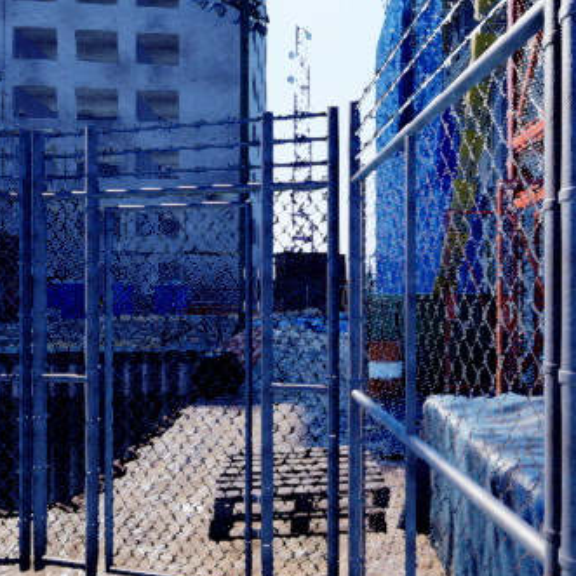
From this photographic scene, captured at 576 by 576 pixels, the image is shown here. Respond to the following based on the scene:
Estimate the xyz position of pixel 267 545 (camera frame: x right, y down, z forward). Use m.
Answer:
(-0.09, 1.43, 3.13)

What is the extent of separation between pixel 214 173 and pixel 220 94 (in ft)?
18.3

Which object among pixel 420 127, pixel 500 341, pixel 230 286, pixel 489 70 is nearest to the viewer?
pixel 489 70

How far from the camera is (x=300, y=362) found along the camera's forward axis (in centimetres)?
1384

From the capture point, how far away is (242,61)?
17.4 m

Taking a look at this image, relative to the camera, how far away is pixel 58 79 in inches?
1617

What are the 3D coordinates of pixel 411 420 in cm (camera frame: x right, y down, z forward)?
(46, 48, 196)

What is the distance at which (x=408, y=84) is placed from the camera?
2053 cm

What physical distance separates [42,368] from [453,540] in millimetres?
2707

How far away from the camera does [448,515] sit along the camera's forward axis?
10.5 ft

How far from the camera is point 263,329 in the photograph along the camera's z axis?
10.3 feet

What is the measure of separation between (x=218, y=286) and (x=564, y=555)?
40.0m

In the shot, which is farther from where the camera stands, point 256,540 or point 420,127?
point 256,540

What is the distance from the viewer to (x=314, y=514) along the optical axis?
3.79m

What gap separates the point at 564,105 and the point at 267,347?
2386mm

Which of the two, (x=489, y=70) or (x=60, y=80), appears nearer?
(x=489, y=70)

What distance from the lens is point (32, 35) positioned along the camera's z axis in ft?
143

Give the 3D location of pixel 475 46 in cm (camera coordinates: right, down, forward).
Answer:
(385, -487, 1079)

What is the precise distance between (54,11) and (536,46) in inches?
1648

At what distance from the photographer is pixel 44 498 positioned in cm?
374

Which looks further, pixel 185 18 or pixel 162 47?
pixel 162 47

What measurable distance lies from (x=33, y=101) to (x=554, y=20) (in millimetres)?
49715

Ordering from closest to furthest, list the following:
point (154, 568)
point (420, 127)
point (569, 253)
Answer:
point (569, 253), point (420, 127), point (154, 568)
